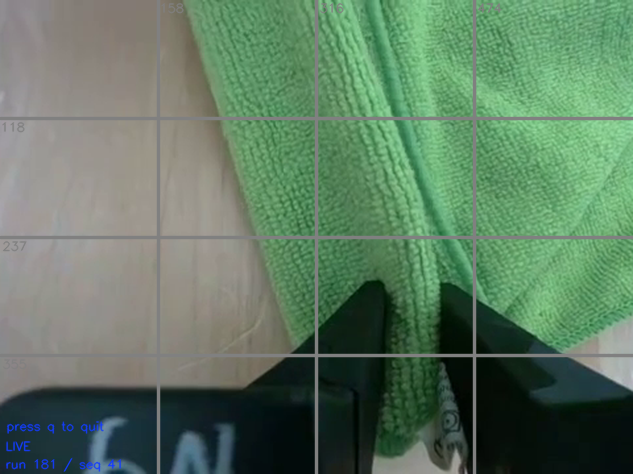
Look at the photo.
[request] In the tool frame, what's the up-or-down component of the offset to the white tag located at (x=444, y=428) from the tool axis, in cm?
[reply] down 1.2 cm
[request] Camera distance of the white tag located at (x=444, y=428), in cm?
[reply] 8.8 cm
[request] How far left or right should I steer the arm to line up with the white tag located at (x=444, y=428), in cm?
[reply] right 0.5 cm
